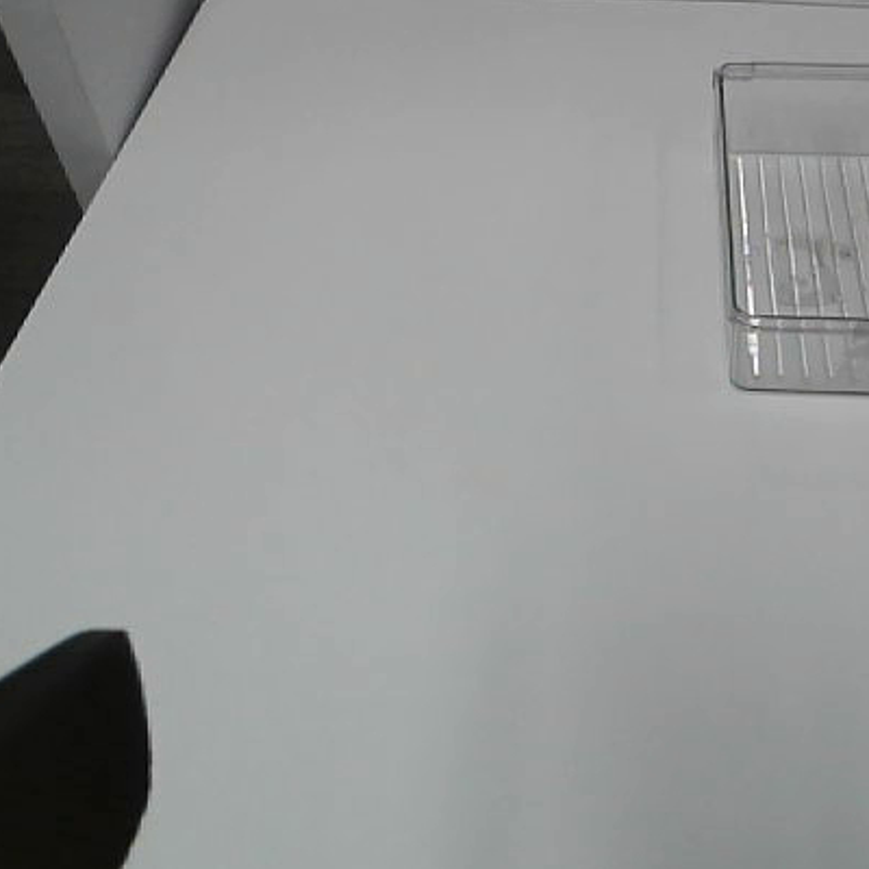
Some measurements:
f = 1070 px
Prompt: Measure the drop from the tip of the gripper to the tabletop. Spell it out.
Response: two hundred forty-one millimetres

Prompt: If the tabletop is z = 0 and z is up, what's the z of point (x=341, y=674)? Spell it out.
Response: zero millimetres

